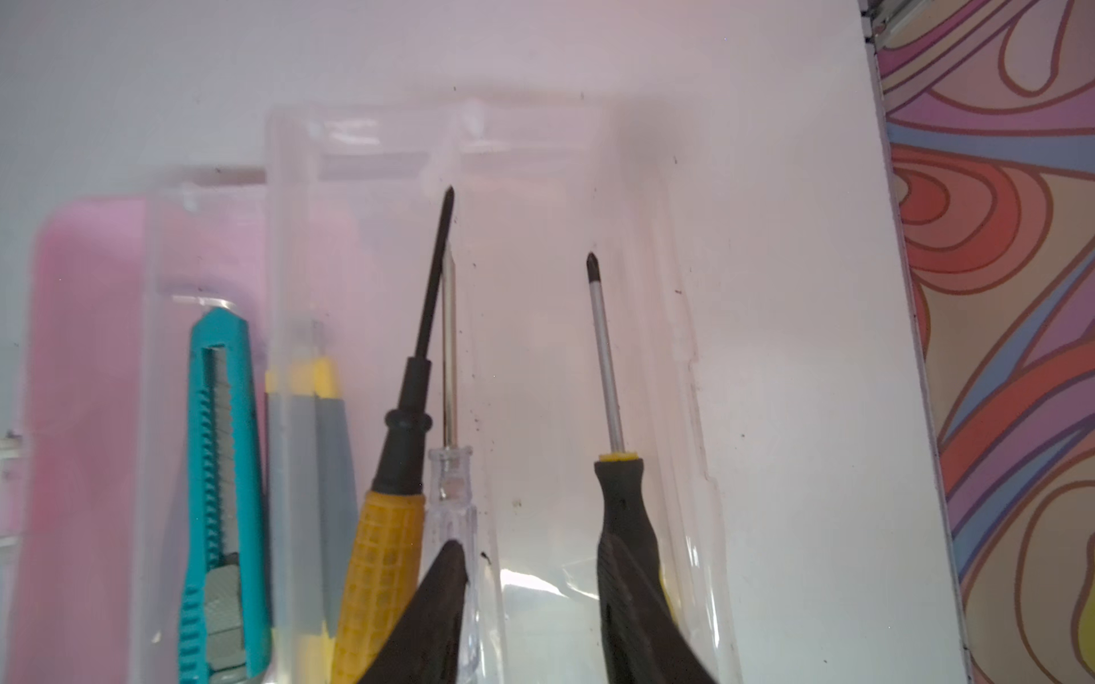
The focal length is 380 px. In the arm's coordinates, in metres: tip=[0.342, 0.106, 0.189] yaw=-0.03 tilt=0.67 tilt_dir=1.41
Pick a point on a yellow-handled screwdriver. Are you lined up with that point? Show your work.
Yellow-handled screwdriver: at (385, 533)
Where the gripper would land, going straight down: (497, 472)
Error right in the image: about -0.039 m
Error up in the image: about 0.000 m
Image right, in the arm's axes = (cos(yaw), sin(yaw)) = (cos(-0.03), sin(-0.03)) = (1.000, -0.030)
Image up, in the arm's axes = (-sin(yaw), cos(yaw)) = (0.030, 1.000)
Move = error right * image right + error up * image up = -0.039 * (1.000, -0.030) + 0.000 * (0.030, 1.000) = (-0.039, 0.001) m
Goal = tip + move = (0.342, 0.106) + (-0.039, 0.001) = (0.303, 0.107) m
Distance to move = sqrt((-0.039)^2 + 0.001^2) = 0.039 m
Lined up (within 0.02 m)? 0.039 >= 0.02, so no
